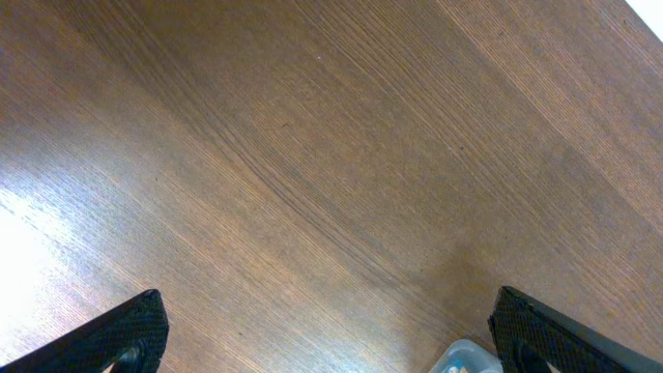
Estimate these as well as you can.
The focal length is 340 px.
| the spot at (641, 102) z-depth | 0.39 meters |
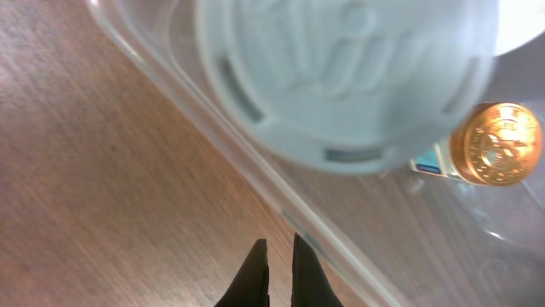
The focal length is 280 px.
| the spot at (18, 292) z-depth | 0.16 meters |
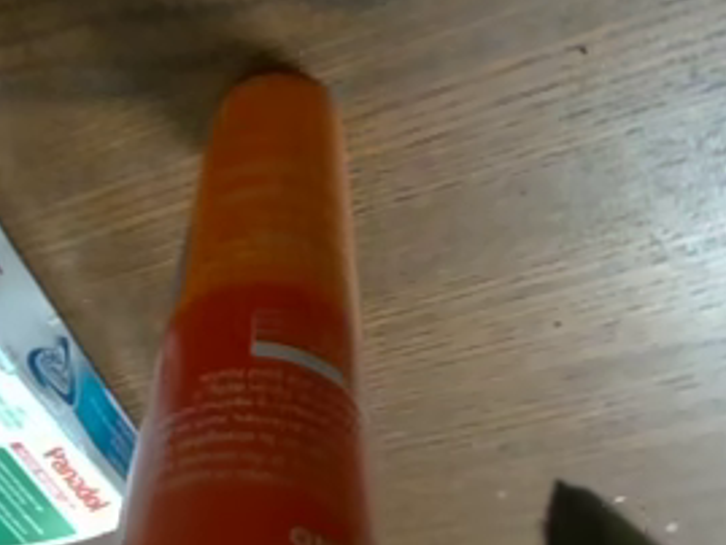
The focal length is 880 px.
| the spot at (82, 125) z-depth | 0.18 meters |
